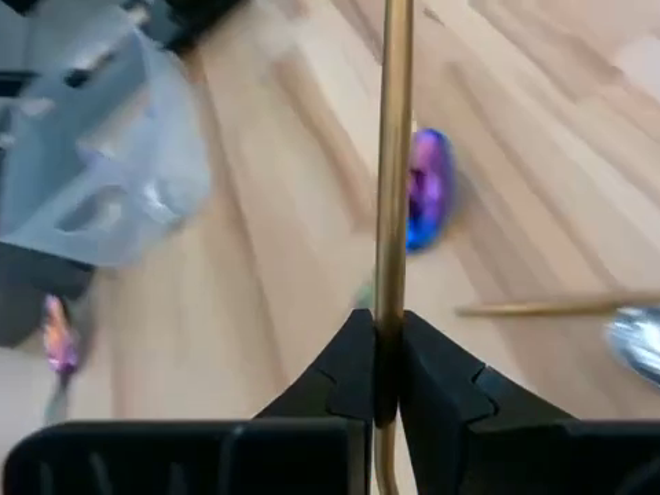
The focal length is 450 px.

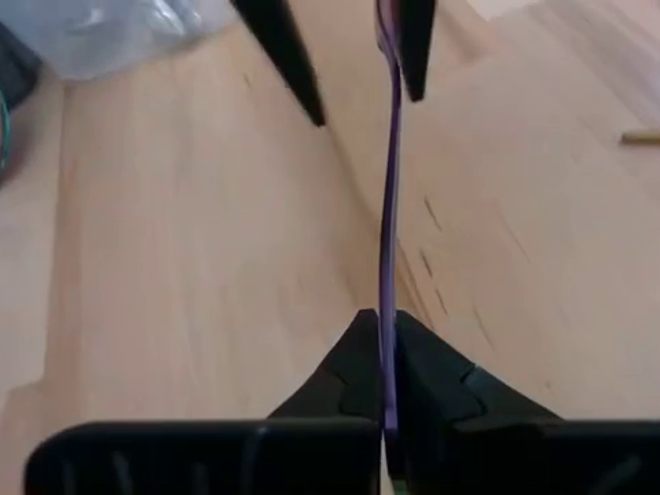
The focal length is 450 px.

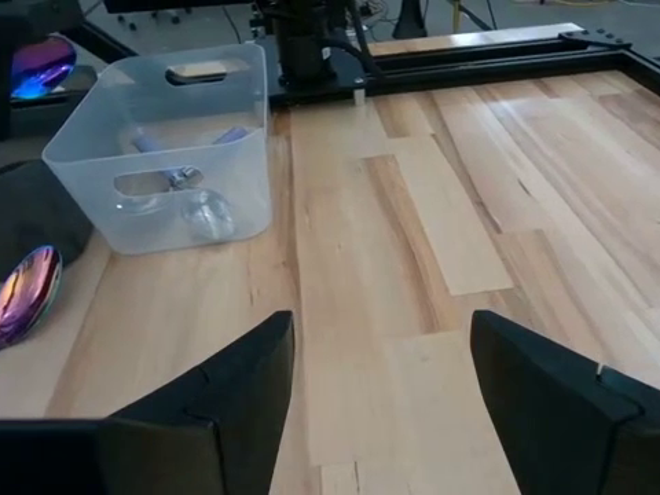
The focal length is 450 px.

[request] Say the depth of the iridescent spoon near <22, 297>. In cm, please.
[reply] 28.2 centimetres
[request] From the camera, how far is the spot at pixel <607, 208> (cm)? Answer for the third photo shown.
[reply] 33.2 centimetres
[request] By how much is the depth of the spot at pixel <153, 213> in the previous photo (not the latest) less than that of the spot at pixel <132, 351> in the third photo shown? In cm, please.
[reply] 6.3 centimetres
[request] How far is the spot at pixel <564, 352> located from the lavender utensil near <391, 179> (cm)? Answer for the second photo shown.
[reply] 9.3 centimetres
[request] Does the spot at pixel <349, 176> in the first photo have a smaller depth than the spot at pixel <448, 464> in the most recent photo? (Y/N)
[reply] N
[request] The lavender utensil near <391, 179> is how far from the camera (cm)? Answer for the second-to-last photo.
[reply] 18.6 centimetres
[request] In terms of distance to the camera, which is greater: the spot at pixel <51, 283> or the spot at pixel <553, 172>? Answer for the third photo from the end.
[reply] The spot at pixel <51, 283>
